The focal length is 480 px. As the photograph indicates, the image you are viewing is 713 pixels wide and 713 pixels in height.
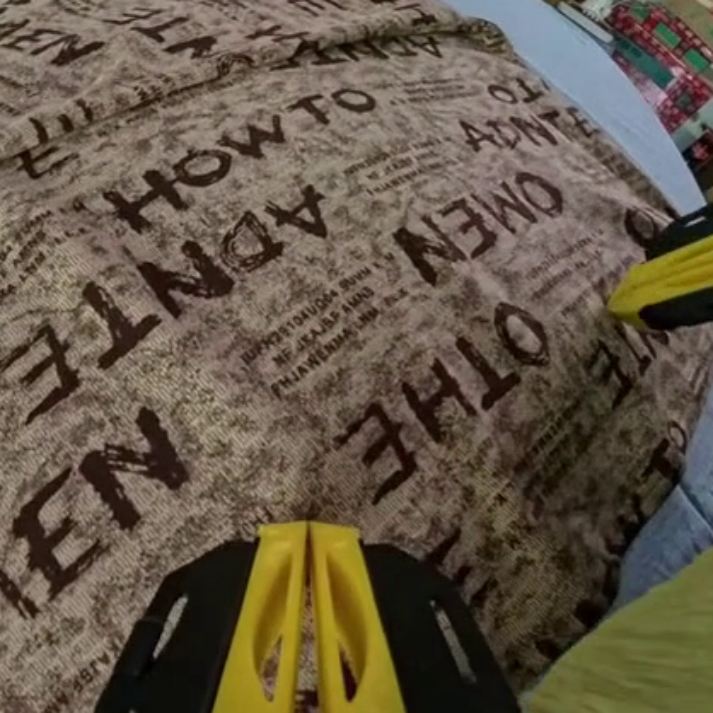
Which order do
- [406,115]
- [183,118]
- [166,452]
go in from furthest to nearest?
[406,115], [183,118], [166,452]

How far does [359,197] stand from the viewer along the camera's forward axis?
1.142ft

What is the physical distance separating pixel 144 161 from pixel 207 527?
9.82 inches

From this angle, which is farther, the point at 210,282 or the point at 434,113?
the point at 434,113

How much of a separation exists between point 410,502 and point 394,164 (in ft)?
0.853

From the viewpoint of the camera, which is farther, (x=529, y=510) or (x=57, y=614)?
(x=529, y=510)

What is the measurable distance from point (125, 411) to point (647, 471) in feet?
1.146

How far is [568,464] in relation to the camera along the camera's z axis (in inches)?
12.00

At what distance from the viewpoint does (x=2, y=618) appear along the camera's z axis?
15.9 cm

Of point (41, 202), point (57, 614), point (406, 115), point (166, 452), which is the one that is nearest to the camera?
point (57, 614)

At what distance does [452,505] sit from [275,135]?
0.947 feet

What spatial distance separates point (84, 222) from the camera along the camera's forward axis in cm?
27.1

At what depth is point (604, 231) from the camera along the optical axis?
0.450 meters

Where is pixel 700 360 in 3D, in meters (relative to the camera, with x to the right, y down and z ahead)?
(0.337, -0.023, 0.426)

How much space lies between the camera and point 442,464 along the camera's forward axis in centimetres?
27.1

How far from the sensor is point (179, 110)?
1.129ft

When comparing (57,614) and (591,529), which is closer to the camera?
(57,614)

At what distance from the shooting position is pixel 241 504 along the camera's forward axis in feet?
0.733

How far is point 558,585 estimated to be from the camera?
0.249 metres

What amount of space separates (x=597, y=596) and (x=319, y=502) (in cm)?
17.6

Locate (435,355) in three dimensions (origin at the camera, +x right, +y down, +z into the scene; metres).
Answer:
(0.048, -0.002, 0.303)

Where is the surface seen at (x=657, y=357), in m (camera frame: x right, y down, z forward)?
(0.264, -0.018, 0.395)

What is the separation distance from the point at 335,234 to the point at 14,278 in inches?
7.75
